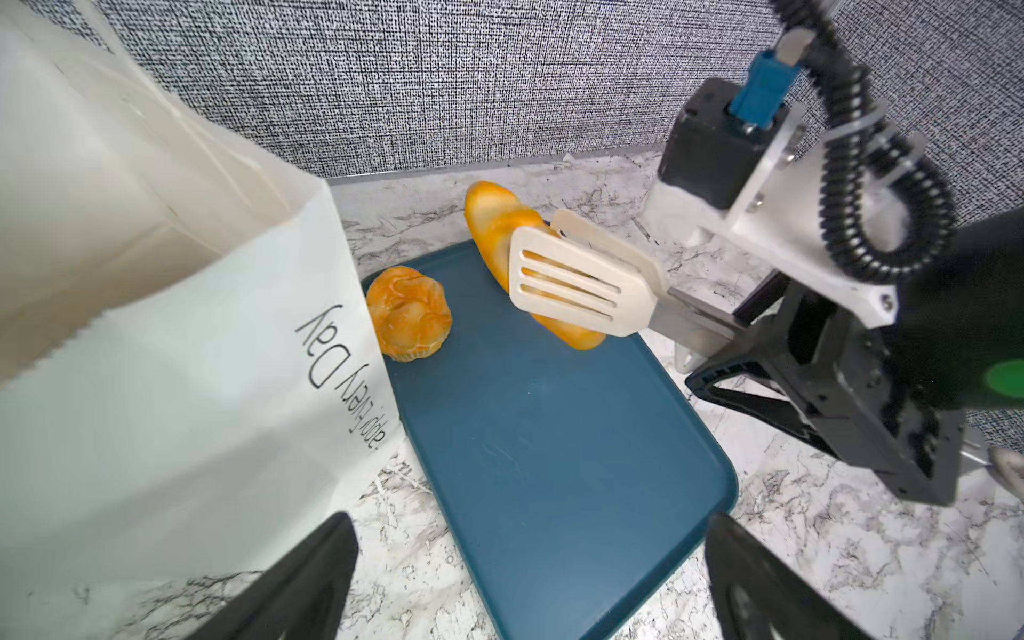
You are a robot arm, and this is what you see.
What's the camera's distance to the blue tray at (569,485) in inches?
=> 13.2
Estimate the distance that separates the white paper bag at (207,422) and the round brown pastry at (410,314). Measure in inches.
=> 8.7
